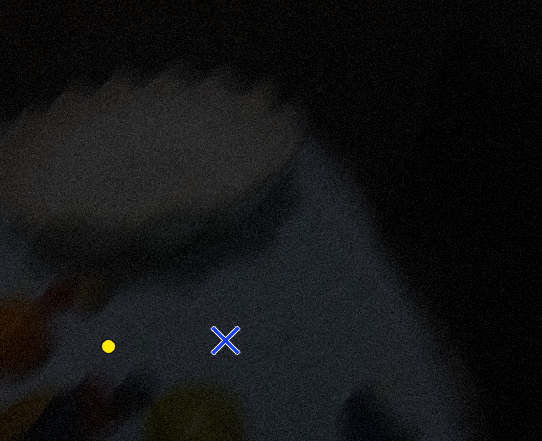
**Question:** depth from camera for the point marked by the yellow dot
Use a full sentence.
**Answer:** Measured from the camera, the point marked by the yellow dot is 19.8cm away.

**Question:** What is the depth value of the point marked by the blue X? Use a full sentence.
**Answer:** As far as I can tell, the point marked by the blue X is 21.3cm from the camera.

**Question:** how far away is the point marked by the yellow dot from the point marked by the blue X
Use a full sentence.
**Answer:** Going straight from the point marked by the blue X to the point marked by the yellow dot covers 7.3cm.

